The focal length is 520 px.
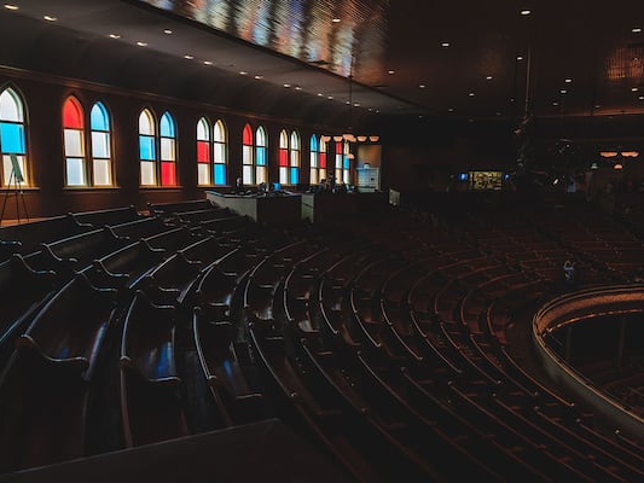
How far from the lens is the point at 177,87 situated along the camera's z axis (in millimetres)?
12784

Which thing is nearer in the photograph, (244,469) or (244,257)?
(244,469)

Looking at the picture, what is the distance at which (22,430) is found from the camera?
2.22m

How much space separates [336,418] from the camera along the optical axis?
9.90 ft

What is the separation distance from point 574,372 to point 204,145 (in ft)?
35.4

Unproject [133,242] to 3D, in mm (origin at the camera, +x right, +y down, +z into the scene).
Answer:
(-2432, 8, 6691)

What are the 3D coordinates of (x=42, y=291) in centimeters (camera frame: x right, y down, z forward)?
(-221, 40, 408)

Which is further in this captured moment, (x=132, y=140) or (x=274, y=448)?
(x=132, y=140)

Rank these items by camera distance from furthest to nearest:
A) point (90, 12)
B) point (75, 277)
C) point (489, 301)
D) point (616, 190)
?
1. point (616, 190)
2. point (489, 301)
3. point (90, 12)
4. point (75, 277)

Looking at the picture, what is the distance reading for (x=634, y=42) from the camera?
9.28 meters

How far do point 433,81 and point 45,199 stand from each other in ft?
31.2

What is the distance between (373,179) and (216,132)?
9394 millimetres

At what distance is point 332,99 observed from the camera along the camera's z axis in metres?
17.5

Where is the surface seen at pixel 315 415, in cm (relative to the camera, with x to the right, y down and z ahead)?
(-3, 98, 294)

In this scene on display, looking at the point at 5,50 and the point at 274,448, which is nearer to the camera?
the point at 274,448

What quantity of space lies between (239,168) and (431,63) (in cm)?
680

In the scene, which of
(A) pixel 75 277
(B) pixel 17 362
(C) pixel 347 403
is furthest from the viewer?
(A) pixel 75 277

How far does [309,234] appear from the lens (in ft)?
36.2

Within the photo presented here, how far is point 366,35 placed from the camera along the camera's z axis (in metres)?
8.87

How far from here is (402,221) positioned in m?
14.8

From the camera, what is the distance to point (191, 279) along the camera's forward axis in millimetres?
5981

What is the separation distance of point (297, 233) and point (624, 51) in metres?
7.08

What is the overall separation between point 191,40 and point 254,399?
8242 mm
